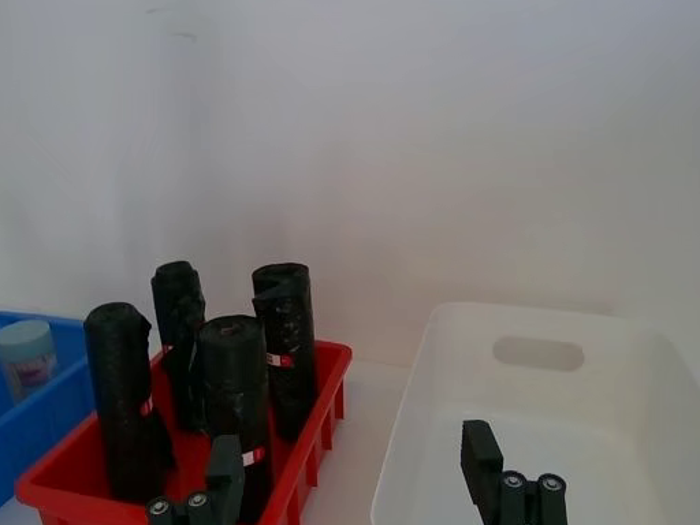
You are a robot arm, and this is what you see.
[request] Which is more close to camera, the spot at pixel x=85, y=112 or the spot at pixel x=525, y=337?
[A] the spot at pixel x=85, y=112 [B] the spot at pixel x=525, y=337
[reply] [B] the spot at pixel x=525, y=337
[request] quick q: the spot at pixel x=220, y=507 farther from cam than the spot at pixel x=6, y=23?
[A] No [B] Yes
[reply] [A] No
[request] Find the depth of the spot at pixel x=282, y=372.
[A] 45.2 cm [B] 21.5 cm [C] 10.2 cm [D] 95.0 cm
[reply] [A] 45.2 cm
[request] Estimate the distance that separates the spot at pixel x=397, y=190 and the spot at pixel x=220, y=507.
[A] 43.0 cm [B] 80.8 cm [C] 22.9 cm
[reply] [A] 43.0 cm
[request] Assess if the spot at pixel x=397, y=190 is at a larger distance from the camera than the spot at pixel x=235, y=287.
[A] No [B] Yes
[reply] [A] No
